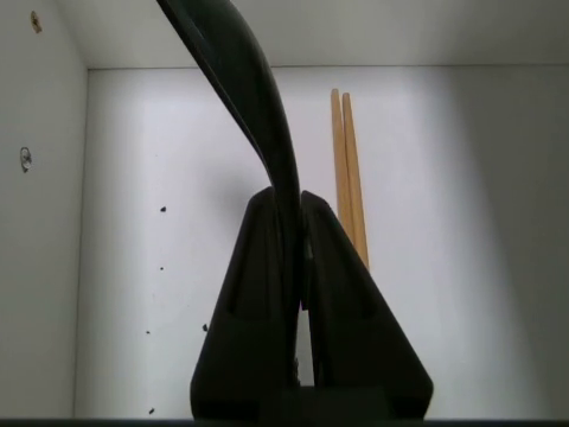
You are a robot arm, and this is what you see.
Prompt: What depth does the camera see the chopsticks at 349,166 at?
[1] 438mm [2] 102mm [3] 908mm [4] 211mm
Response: [4]

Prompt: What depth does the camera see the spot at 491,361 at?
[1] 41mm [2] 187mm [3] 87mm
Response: [2]

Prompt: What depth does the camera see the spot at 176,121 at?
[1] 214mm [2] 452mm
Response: [1]

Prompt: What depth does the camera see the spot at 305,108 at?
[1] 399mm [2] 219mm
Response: [2]

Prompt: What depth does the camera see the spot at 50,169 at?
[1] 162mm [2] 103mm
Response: [1]

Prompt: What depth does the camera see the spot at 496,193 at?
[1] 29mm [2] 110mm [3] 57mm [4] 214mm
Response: [4]

